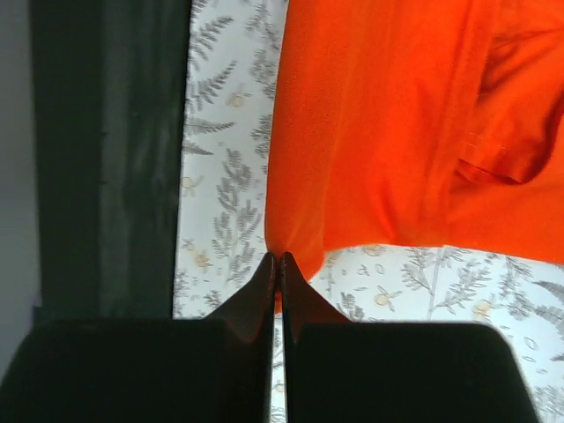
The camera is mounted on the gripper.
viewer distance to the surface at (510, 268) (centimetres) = 26
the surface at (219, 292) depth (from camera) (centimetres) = 29
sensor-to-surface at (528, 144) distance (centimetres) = 23
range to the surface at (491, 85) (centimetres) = 22
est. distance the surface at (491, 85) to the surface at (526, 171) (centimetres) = 6
